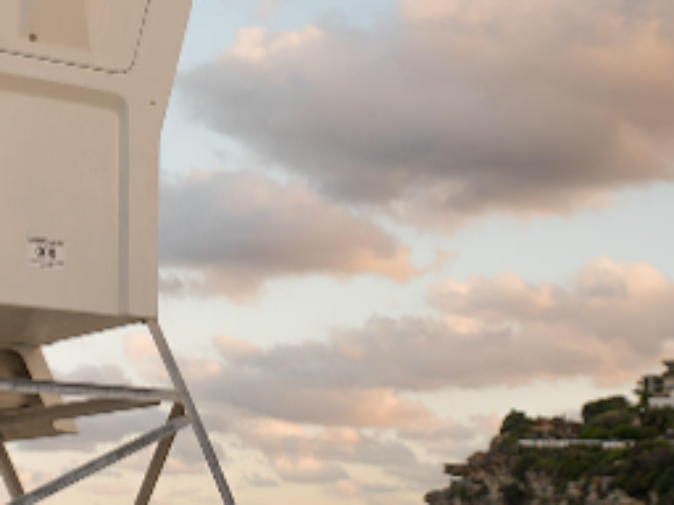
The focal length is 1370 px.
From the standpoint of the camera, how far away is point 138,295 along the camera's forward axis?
29.1 feet

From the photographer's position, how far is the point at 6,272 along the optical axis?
8290 millimetres

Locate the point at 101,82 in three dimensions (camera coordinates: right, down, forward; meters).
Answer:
(-1.53, -1.11, 8.85)

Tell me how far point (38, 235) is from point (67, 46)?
124 cm

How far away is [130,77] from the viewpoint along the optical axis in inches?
355

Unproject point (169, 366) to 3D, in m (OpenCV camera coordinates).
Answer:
(-1.12, 0.76, 9.07)

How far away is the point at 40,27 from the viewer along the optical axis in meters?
8.54

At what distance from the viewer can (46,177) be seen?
8552 mm

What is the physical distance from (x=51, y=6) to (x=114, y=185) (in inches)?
47.5

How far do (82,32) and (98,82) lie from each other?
334 millimetres

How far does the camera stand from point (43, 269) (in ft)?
27.8

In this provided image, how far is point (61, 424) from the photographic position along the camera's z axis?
10.0 meters

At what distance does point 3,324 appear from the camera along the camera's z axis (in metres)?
8.79

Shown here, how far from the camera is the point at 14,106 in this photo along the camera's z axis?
27.8 ft

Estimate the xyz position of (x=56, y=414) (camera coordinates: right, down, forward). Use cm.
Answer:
(-202, 116, 969)

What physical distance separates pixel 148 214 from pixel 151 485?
6.49 ft

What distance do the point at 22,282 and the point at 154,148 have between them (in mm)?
1374
